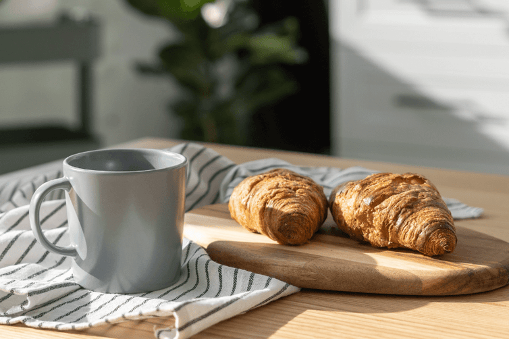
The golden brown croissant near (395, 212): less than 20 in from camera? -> no
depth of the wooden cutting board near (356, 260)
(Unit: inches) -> about 32.2 in
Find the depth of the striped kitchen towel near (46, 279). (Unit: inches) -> about 32.6 in
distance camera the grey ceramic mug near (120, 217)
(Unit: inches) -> about 30.3 in
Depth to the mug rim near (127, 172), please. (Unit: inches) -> about 30.0 in
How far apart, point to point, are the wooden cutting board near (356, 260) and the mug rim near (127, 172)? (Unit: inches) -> about 7.4 in
